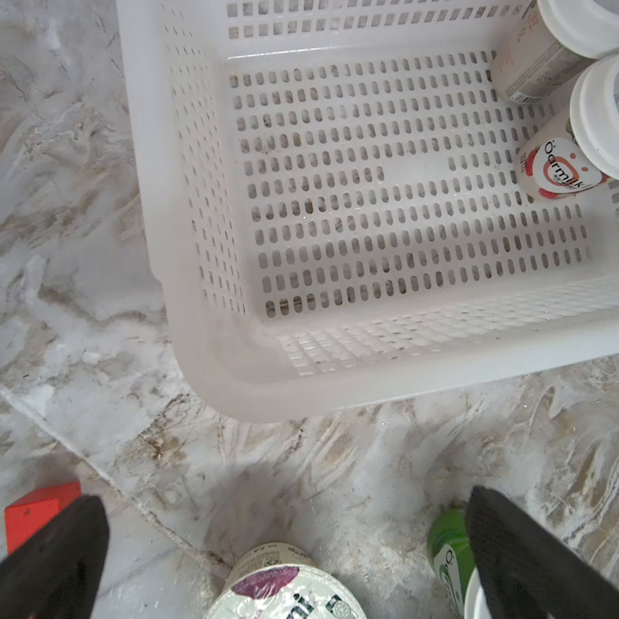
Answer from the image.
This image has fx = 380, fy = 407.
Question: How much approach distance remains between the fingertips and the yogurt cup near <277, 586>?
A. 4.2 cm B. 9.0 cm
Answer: A

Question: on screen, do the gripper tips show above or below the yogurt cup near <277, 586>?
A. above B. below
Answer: A

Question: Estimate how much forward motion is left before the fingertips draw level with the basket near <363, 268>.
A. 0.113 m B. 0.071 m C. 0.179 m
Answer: C

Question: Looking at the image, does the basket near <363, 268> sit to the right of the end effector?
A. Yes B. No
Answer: A

